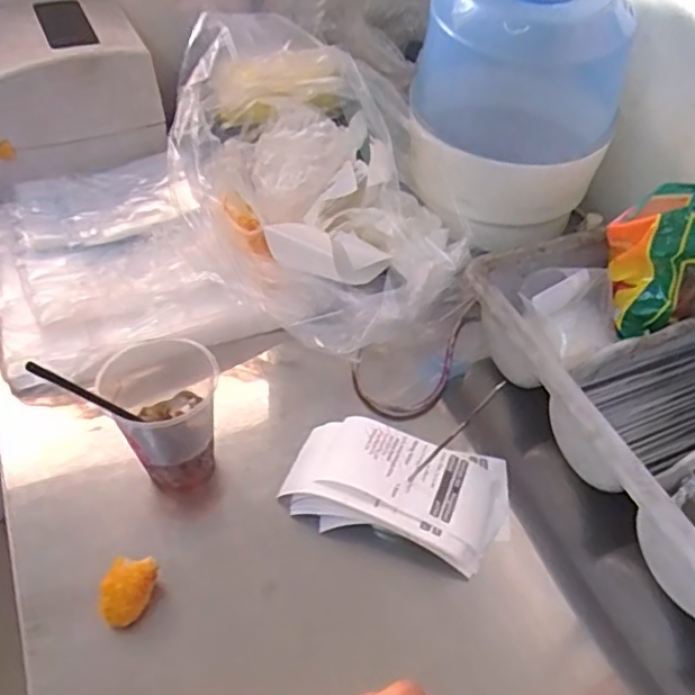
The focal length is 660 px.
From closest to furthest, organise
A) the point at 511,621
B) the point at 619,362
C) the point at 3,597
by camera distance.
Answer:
the point at 511,621, the point at 619,362, the point at 3,597

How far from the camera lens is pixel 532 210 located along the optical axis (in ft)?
2.330

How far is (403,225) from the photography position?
681mm

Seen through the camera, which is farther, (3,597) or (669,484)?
(3,597)

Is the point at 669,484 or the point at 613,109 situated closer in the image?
the point at 669,484

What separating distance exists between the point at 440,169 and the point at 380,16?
383 millimetres

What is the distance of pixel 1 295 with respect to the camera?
677 millimetres

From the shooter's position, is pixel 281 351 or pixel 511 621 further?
pixel 281 351

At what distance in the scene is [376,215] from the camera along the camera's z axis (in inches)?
27.77

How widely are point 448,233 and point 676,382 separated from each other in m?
0.281

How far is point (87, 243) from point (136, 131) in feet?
0.550

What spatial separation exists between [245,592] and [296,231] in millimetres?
339

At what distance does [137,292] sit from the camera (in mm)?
668

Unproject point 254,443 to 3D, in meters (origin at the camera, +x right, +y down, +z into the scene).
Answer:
(-0.084, 0.087, 0.598)

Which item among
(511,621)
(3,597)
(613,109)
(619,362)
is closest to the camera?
(511,621)

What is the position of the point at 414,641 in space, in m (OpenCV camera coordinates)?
(0.052, 0.227, 0.500)

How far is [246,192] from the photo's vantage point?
0.687 metres

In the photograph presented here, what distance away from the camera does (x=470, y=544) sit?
0.513 m

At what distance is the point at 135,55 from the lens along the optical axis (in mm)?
749

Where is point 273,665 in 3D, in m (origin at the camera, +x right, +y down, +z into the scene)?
(-0.056, 0.243, 0.498)

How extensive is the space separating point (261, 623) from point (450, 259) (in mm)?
395

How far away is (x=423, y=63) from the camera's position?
72.3 cm

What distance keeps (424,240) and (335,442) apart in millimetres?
248
